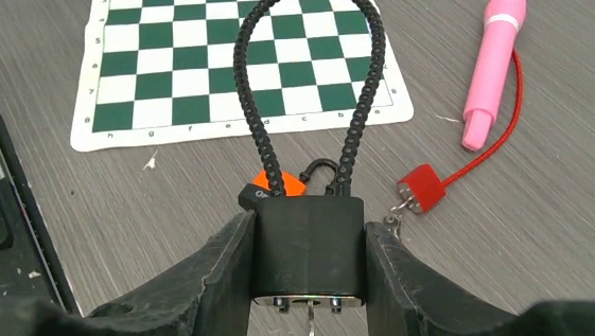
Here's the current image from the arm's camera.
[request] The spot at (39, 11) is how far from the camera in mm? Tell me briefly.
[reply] The depth is 542 mm.
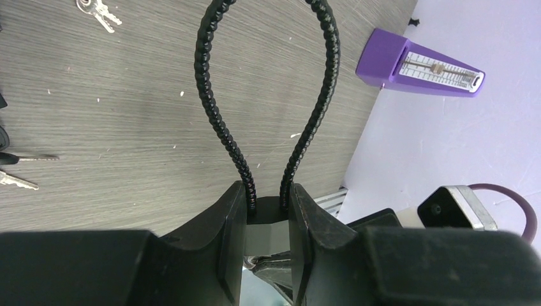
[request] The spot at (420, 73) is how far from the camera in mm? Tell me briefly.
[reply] The depth is 490 mm.
